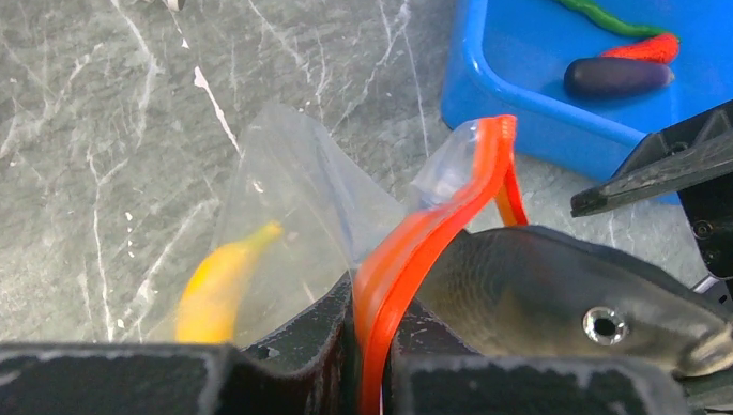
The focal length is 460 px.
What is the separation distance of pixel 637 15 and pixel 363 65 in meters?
0.40

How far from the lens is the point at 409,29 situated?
19.82 inches

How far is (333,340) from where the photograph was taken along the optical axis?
0.266 ft

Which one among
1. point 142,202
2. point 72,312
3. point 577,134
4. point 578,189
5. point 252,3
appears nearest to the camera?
point 72,312

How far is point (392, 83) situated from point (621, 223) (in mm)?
307

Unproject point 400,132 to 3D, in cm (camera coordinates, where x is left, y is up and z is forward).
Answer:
(-3.5, 7.6, 46.5)

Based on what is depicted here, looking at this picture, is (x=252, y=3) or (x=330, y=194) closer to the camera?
(x=330, y=194)

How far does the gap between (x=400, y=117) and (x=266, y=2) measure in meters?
0.17

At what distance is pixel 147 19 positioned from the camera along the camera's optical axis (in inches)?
16.63

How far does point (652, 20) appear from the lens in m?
0.59

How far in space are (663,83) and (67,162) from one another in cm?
65.5

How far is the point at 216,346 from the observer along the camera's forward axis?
36 mm

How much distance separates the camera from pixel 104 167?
380 mm

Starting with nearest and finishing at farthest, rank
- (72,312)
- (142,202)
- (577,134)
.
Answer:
(72,312)
(142,202)
(577,134)

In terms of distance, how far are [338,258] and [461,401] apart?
36.5 centimetres

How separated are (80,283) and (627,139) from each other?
17.89 inches

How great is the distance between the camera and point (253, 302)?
37.0 cm

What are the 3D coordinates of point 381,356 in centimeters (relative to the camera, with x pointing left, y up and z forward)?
(-0.2, -2.4, 7.4)

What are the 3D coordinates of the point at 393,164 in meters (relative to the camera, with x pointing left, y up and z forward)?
(-0.027, 0.042, 0.453)

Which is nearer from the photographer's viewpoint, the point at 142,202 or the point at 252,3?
the point at 142,202

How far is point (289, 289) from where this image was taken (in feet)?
1.25

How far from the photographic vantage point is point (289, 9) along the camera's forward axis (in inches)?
18.40

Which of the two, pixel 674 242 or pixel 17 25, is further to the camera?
pixel 674 242
